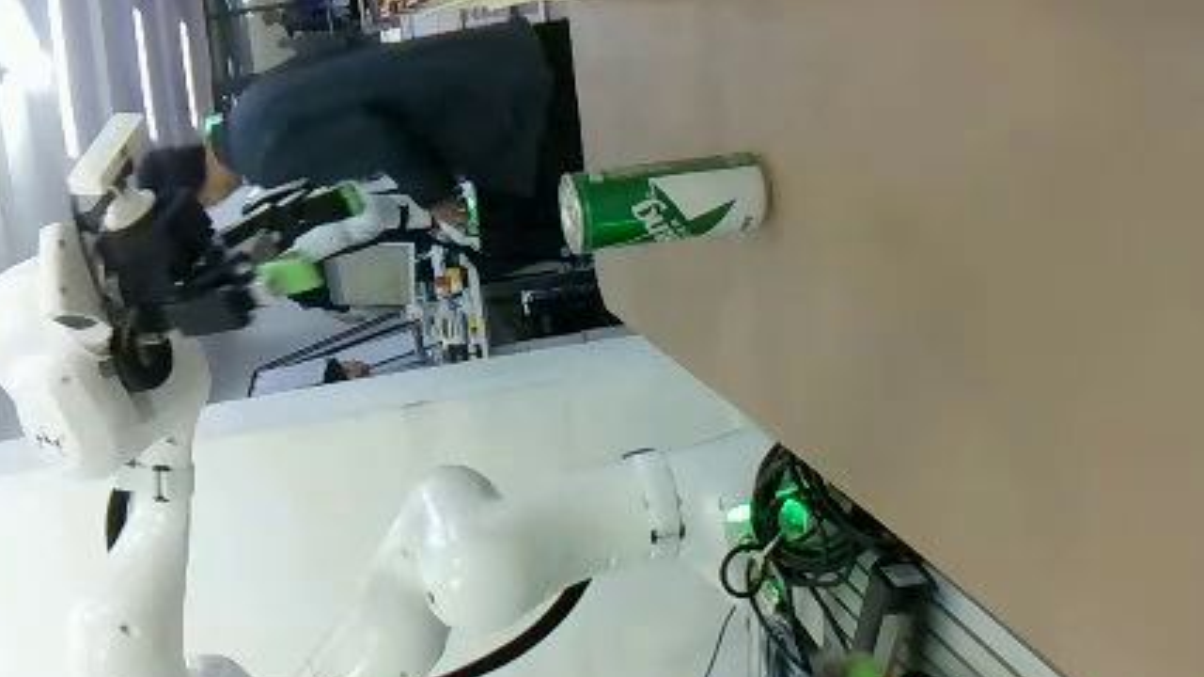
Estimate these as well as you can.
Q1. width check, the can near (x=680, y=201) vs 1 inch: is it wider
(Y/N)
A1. Y

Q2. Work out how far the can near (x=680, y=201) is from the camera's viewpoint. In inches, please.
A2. around 25.2 inches

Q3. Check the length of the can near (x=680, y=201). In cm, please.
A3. around 13.7 centimetres

